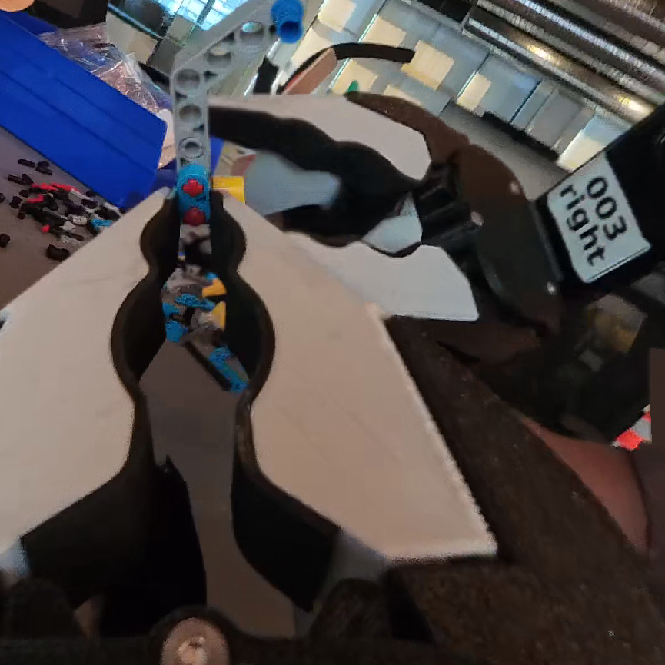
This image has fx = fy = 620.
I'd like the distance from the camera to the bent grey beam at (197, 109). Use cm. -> about 12.8 cm
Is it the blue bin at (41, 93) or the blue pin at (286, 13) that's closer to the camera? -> the blue pin
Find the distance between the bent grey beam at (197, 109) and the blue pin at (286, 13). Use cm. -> about 2.9 cm
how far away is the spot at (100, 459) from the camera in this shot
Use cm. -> about 7.1 cm
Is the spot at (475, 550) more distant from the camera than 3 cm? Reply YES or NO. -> YES
